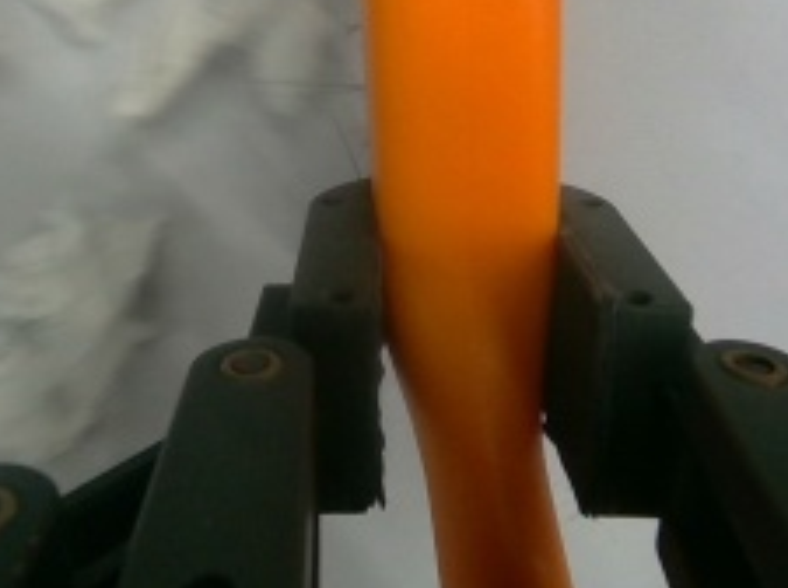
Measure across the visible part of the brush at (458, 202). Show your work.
Real size ≈ 2.2 cm
Edge pixels: (375, 205), (557, 200)
Apparent size = √((557 - 375)² + (205 - 200)²) = 182 px
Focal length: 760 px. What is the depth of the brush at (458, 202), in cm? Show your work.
Distance = focal length × real size / apparent size = 760 × 2.2 / 182 = 9.2 cm
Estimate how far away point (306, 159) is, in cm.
17.0
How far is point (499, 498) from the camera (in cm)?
9.4
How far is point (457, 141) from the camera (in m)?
0.086
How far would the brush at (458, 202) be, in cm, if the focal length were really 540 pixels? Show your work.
Distance = focal length × real size / apparent size = 540 × 2.2 / 182 = 6.5 cm
